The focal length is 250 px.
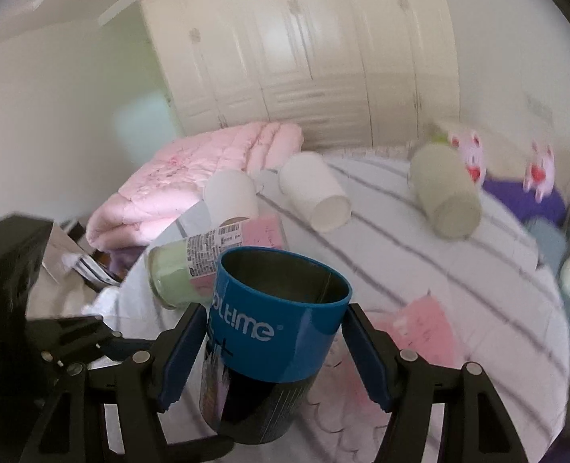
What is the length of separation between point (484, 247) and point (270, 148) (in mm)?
1095

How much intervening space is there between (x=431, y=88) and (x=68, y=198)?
336.7 centimetres

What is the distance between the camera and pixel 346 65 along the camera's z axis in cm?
145.6

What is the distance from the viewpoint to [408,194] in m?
0.31

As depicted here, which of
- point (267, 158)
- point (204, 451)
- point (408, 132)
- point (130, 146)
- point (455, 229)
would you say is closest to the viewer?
point (204, 451)

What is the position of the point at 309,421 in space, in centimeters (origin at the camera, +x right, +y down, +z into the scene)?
(1.8, 12.8, 13.2)

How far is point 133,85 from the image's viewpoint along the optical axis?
2226 millimetres

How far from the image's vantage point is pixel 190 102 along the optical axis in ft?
5.87

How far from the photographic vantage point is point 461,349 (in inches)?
5.52

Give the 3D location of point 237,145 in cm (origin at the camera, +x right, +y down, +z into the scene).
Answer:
(-22.8, -42.5, 115.0)

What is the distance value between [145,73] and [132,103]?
18.84 inches

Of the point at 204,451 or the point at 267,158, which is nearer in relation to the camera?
the point at 204,451

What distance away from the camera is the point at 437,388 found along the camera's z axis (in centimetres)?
6.0

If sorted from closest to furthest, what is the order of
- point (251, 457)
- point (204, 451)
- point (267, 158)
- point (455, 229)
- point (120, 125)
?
point (204, 451) → point (251, 457) → point (455, 229) → point (267, 158) → point (120, 125)

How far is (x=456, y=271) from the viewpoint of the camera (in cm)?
19.7

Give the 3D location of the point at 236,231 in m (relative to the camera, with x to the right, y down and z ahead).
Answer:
(-0.041, 0.000, 0.209)

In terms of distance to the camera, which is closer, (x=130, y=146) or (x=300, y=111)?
(x=300, y=111)

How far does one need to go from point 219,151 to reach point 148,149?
217.5cm

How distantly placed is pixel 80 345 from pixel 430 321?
213 mm

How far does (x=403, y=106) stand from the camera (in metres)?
1.55

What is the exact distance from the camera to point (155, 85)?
2.53 meters

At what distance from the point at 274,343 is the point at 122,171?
9.911 ft

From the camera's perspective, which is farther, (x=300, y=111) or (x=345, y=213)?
(x=300, y=111)
